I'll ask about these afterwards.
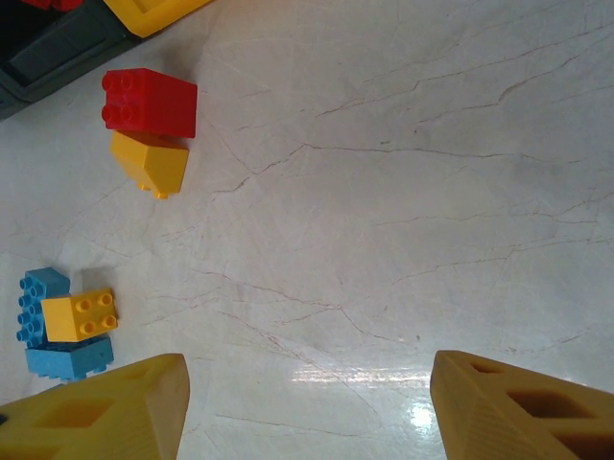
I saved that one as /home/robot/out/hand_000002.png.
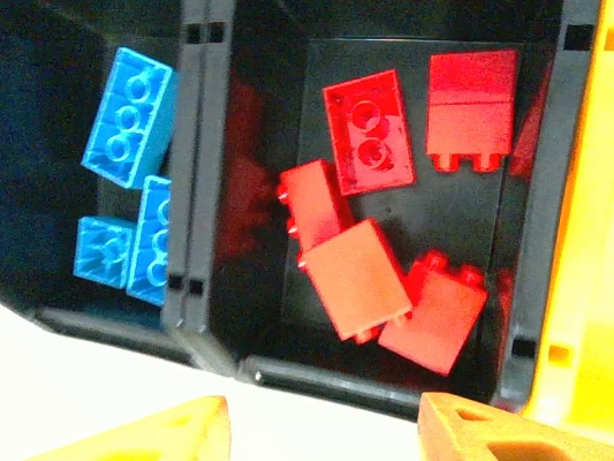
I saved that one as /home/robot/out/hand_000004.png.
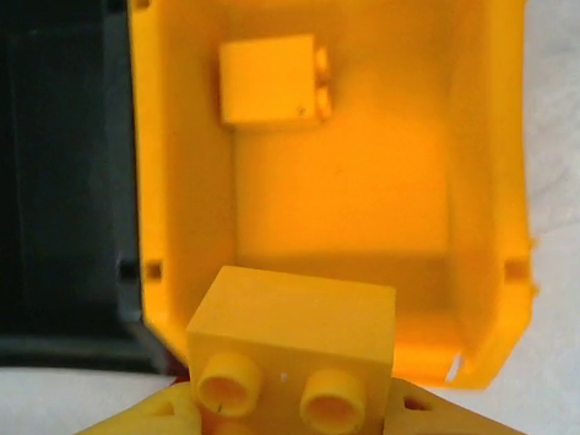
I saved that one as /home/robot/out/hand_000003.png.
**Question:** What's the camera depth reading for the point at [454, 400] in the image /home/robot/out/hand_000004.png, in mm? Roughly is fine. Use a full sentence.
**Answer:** The point at [454, 400] in the image /home/robot/out/hand_000004.png is at a depth of 84 millimeters.

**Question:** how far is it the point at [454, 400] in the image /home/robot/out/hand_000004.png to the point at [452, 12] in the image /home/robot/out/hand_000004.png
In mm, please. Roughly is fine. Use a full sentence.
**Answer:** In the real scene, the point at [454, 400] in the image /home/robot/out/hand_000004.png and the point at [452, 12] in the image /home/robot/out/hand_000004.png are separated by 151 millimeters, point to point.

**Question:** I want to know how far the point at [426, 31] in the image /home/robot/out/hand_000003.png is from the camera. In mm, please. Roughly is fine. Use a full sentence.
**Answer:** Relative to the camera, the point at [426, 31] in the image /home/robot/out/hand_000003.png sits at a depth of 213 millimeters.

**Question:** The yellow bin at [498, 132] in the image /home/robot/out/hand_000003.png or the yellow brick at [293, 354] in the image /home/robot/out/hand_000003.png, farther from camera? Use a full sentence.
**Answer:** Of the two, the yellow bin at [498, 132] in the image /home/robot/out/hand_000003.png and the yellow brick at [293, 354] in the image /home/robot/out/hand_000003.png, the farther is the yellow bin.

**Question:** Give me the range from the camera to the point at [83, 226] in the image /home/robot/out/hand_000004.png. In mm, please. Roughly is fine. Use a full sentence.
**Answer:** The distance between the lens and the point at [83, 226] in the image /home/robot/out/hand_000004.png is 245 millimeters.

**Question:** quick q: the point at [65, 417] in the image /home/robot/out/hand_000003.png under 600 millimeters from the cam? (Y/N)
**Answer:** Y

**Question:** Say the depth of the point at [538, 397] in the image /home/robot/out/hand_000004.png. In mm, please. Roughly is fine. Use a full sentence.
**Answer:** The camera depth at the point at [538, 397] in the image /home/robot/out/hand_000004.png is 131 millimeters.

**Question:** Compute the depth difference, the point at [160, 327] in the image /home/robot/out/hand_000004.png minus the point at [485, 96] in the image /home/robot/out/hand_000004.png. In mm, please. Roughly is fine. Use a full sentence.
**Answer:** Subtracting the depth of the point at [485, 96] in the image /home/robot/out/hand_000004.png from that of the point at [160, 327] in the image /home/robot/out/hand_000004.png gives 48 millimeters.

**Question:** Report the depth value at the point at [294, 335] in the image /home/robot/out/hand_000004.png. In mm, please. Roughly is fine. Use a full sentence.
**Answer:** From the lens, the point at [294, 335] in the image /home/robot/out/hand_000004.png is about 223 millimeters away.

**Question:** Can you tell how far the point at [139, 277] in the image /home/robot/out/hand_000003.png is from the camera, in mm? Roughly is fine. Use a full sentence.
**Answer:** The point at [139, 277] in the image /home/robot/out/hand_000003.png lies at roughly 162 millimeters from the camera.

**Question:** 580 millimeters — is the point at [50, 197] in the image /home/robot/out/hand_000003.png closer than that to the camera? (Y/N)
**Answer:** Y

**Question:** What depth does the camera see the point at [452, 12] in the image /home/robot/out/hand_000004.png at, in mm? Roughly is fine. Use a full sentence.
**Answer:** The point at [452, 12] in the image /home/robot/out/hand_000004.png sits 176 millimeters from the camera.

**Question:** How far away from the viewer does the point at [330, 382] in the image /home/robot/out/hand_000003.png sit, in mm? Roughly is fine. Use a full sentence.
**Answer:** The picture puts the point at [330, 382] in the image /home/robot/out/hand_000003.png at a depth of 65 millimeters.

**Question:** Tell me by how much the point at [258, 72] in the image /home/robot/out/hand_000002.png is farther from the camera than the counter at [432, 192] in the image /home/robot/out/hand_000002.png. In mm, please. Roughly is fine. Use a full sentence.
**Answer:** Behind the counter at [432, 192] in the image /home/robot/out/hand_000002.png, at a greater camera distance, sits the point at [258, 72] in the image /home/robot/out/hand_000002.png, by 37 millimeters.

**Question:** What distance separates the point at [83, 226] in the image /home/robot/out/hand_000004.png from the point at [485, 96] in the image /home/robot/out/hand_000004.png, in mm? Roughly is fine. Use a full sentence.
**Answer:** The distance from the point at [83, 226] in the image /home/robot/out/hand_000004.png to the point at [485, 96] in the image /home/robot/out/hand_000004.png is 208 millimeters.

